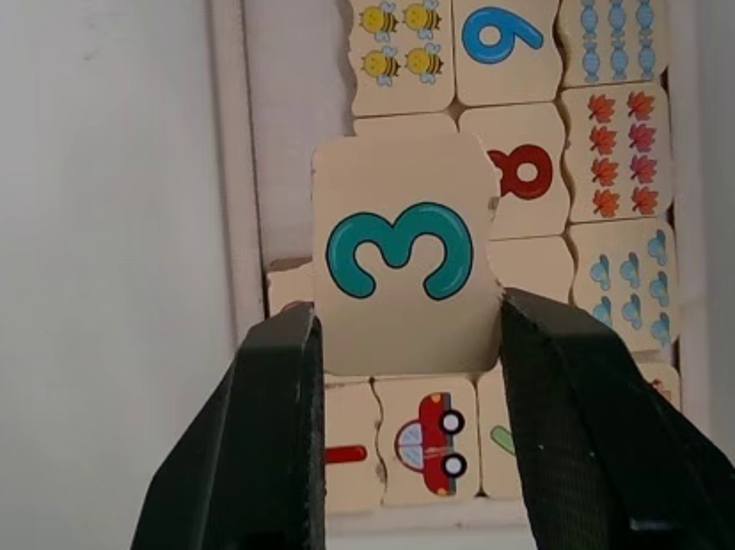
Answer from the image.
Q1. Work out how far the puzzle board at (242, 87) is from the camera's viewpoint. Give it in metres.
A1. Its depth is about 0.187 metres.

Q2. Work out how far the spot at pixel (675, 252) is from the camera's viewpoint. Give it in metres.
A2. Its depth is about 0.192 metres.

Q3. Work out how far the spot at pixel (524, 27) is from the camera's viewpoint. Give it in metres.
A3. Its depth is about 0.183 metres.

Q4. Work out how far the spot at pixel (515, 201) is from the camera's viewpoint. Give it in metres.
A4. Its depth is about 0.189 metres.

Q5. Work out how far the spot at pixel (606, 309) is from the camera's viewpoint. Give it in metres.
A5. Its depth is about 0.192 metres.

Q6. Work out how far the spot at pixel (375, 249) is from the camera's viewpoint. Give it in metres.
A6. Its depth is about 0.100 metres.

